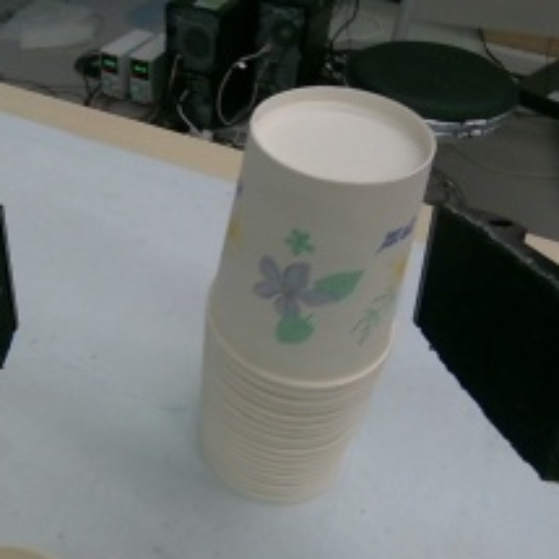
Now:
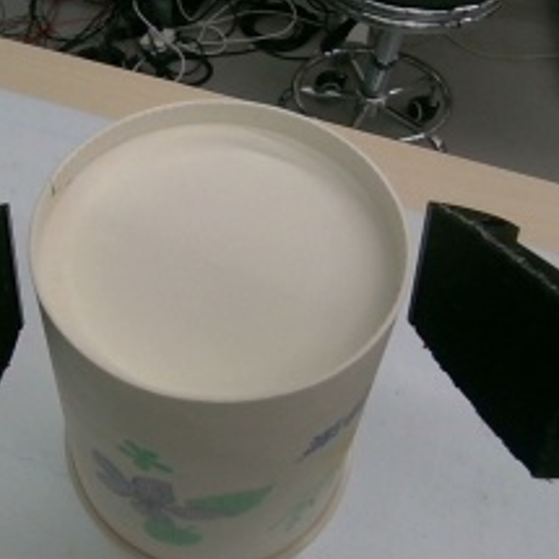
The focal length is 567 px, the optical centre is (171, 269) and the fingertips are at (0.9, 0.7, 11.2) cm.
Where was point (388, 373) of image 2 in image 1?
[408, 357]
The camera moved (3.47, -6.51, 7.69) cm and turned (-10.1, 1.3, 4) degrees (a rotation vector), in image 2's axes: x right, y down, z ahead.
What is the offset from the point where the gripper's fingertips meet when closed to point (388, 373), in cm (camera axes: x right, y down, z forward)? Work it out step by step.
In image 1: (408, 357)
Lens distortion: small
Without the rotation = (408, 357) rotated by (10.1, -1.3, -4) degrees = (393, 240)
Disparity in y = 240 − 373 = -133 px
Pixels from centre = 240 − 269 = -29 px
Depth = (focal length × move down − pixels from centre × move ahead) / disparity = (567 × (-6.51) − (-29) × 7.69) / (-133) = (-3691.17 − (-223.01)) / (-133) = -3468.16 / (-133) = 26.1 cm
Right of the camera = (x − centre x) × depth / focal length = (388 − 171) × 26.1 / 567 = 10.0 cm
Down from the camera = (y − centre y) × depth / focal length = (373 − 269) × 26.1 / 567 = 4.8 cm
Offset = (right, down, depth) − fingertips = (10.0, 4.8, 26.1) − (0.9, 0.7, 11.2) = (9.1, 4.1, 14.9) cm
If I closed now, would that point be between the fingertips? no
